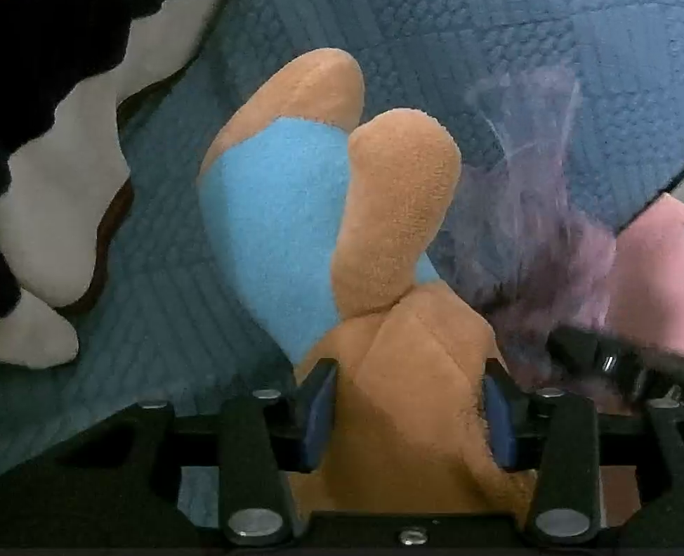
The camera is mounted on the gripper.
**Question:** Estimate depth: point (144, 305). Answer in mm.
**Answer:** It's 272 millimetres away.

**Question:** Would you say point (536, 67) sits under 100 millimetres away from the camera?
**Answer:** no

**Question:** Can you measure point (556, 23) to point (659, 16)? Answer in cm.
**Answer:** Looks like 7.5 centimetres.

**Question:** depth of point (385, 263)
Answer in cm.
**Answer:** I'd say 13.5 centimetres.

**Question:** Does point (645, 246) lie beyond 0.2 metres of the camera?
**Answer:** yes

